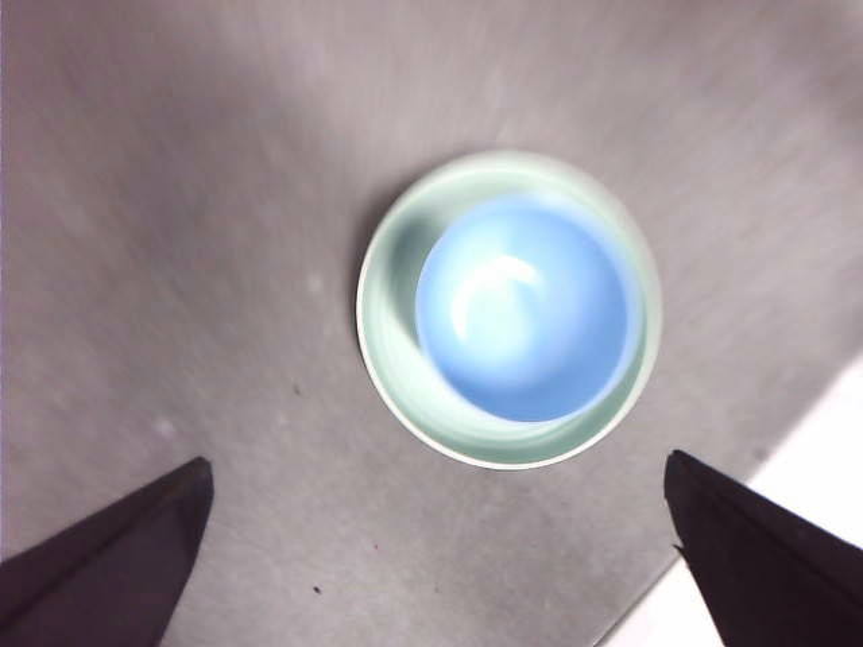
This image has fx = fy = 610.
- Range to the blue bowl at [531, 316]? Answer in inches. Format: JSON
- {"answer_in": 16.5}
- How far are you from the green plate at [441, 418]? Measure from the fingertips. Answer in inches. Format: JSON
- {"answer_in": 11.0}
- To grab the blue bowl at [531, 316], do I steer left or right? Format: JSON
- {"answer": "right"}
